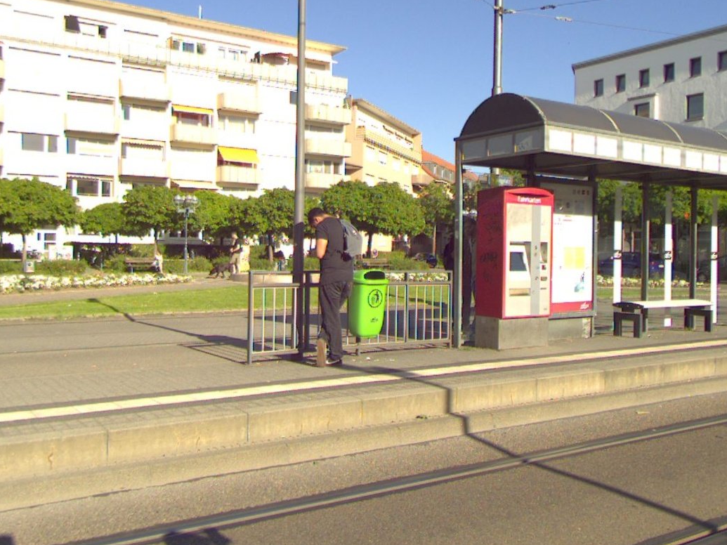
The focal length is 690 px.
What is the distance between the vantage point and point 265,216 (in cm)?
3843

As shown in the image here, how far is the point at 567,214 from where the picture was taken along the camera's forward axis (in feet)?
33.0

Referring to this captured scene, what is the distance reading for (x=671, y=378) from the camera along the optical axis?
25.2 ft

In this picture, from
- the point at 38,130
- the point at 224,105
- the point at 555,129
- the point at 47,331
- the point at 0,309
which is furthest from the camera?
the point at 224,105

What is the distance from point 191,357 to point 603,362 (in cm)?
431

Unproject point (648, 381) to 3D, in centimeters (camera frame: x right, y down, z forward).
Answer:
(296, 108, 764)

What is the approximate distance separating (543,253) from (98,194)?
43.7 metres

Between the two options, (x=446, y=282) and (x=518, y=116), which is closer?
(x=518, y=116)

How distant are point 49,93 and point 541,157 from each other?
44.9 metres

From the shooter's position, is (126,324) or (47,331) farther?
(126,324)

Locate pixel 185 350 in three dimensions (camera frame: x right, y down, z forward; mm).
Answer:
(-2097, 878, 8011)

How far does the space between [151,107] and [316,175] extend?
1455 cm

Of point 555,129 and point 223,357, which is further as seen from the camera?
point 555,129

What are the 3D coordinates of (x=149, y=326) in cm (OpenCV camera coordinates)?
(-343, 84, 1085)

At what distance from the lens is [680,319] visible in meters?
11.8

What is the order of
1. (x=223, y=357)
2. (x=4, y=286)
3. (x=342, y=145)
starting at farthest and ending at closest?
(x=342, y=145) → (x=4, y=286) → (x=223, y=357)

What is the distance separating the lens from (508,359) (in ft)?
24.3

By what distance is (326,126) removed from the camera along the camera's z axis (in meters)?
60.0

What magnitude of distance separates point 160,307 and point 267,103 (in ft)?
145

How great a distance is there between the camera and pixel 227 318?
12599mm

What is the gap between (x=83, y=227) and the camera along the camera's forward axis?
135 feet

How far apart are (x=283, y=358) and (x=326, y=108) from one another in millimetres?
52529

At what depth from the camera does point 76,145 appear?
47.4m
